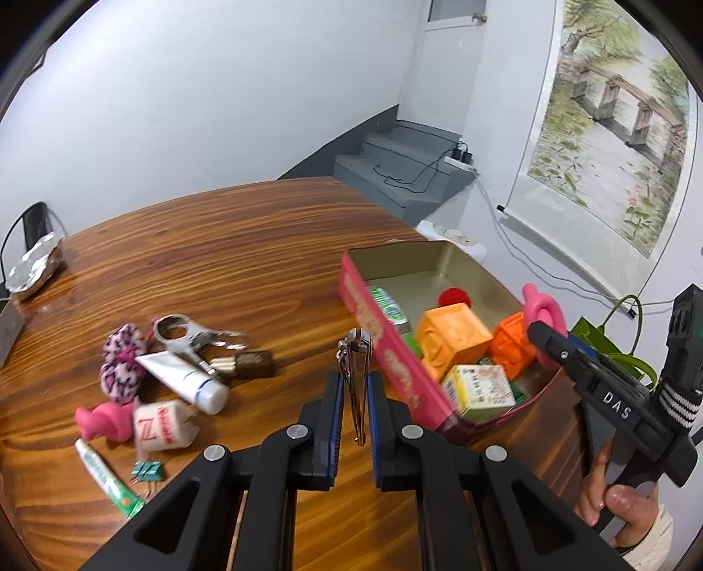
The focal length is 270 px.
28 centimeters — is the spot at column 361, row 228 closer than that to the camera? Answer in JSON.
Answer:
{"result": false}
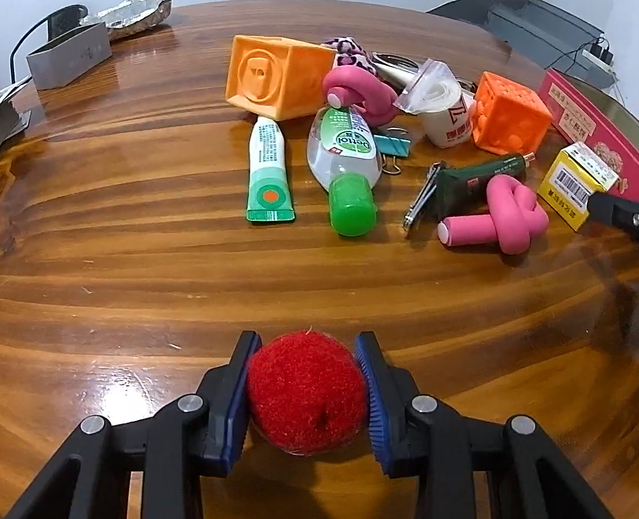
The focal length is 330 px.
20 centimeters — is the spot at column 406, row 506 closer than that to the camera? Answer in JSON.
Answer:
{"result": true}
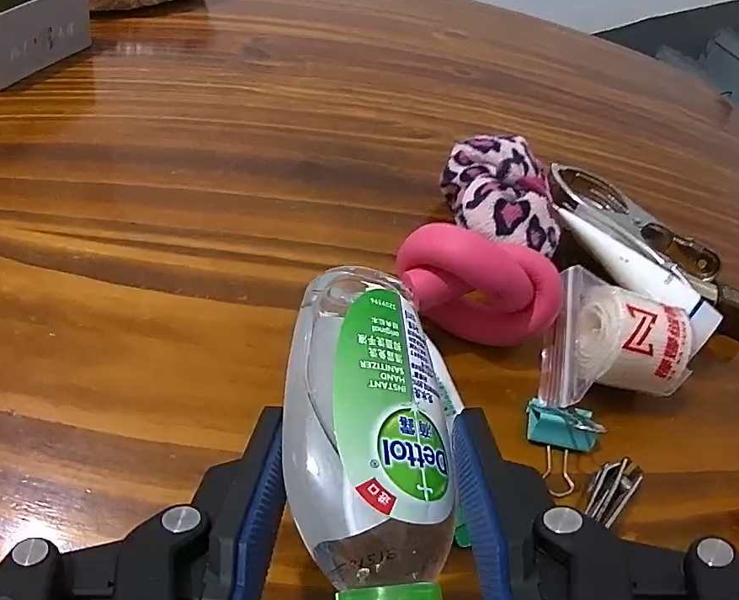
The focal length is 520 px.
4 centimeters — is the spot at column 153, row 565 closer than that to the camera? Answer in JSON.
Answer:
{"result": false}
